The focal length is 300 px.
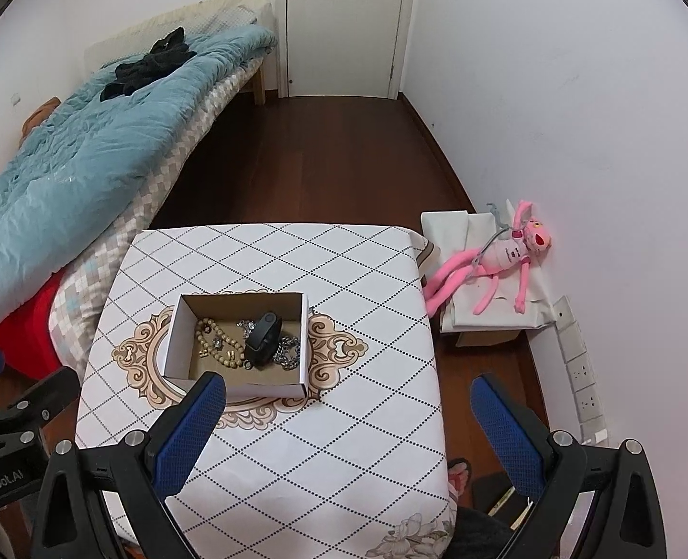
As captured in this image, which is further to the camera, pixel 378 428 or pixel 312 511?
pixel 378 428

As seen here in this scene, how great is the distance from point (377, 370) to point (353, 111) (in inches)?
77.66

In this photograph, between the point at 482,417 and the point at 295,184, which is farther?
the point at 295,184

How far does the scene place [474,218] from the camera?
0.907 metres

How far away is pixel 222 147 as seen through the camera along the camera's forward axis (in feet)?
4.986

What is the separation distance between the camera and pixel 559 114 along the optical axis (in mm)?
566

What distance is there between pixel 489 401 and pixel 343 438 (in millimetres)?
297

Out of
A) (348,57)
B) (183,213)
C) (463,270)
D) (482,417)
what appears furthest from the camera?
(348,57)

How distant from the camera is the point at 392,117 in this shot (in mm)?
1851

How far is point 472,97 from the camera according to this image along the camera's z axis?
3.377ft

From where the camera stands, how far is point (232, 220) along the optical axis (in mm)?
1176

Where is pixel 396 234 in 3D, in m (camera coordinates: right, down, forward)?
(0.098, -0.084, 0.542)

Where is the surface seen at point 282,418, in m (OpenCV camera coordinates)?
(-0.081, 0.180, 0.348)

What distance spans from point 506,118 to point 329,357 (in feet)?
3.303

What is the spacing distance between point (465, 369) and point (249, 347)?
0.731 meters

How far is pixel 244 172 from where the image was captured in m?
1.373

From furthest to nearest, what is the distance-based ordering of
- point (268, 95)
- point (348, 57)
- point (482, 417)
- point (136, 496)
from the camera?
1. point (268, 95)
2. point (348, 57)
3. point (482, 417)
4. point (136, 496)

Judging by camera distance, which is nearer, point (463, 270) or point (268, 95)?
point (463, 270)

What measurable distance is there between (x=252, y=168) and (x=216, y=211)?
0.344 m

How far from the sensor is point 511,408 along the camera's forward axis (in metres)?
0.078

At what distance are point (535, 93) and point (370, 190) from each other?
0.849m

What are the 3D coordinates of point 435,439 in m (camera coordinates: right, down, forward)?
(0.122, 0.211, 0.338)

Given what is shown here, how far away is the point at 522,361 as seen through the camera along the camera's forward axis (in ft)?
2.710
